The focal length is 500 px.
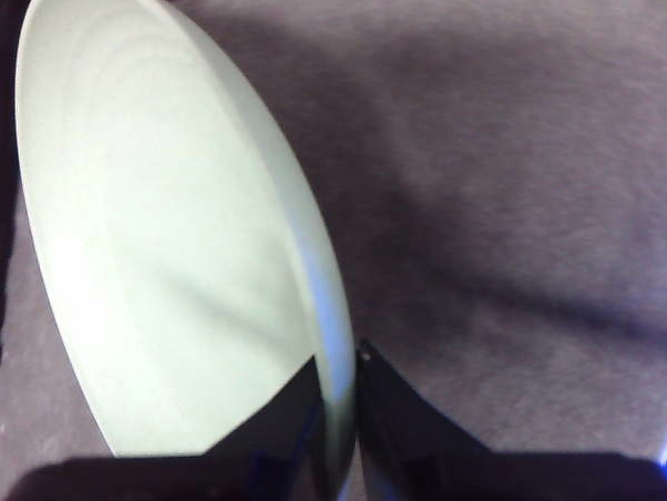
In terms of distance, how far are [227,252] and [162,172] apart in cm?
3.9

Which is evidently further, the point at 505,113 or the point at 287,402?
the point at 505,113

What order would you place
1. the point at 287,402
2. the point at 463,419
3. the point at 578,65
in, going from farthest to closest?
the point at 463,419 > the point at 578,65 > the point at 287,402

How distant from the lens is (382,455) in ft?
0.278

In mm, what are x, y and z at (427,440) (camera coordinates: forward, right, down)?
(82, 15, 31)

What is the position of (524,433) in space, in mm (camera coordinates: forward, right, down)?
(171, 65, 63)

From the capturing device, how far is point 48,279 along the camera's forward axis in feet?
0.804

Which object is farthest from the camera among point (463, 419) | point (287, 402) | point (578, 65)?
point (463, 419)

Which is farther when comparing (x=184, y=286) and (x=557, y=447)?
(x=184, y=286)

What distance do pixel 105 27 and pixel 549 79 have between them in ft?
0.458

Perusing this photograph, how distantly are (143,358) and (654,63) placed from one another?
0.724 feet

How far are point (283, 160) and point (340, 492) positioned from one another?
0.070m

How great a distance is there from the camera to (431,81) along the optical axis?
0.597ft

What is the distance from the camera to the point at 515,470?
0.054 m

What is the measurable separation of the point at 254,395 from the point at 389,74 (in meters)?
0.128

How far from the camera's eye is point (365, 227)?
19.7 centimetres

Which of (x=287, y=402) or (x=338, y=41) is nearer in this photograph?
(x=287, y=402)

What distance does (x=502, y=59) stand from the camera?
0.170m

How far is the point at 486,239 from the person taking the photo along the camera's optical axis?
0.568ft

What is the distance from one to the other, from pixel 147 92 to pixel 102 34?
22 mm

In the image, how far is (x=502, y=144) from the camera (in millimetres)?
170

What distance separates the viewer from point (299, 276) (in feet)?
0.309

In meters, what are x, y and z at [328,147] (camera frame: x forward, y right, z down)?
(0.203, -0.002, -0.041)
